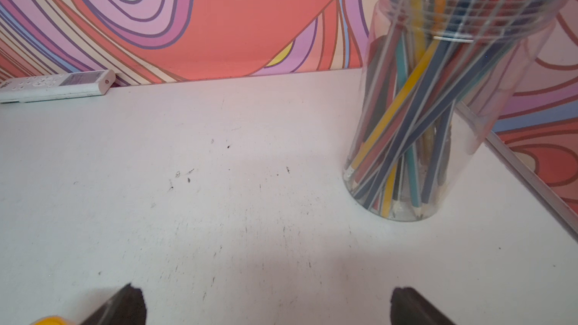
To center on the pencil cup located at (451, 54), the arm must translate right.
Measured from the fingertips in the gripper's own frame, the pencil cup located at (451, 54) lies 8.6 cm right, 7.4 cm up and 7.0 cm forward.
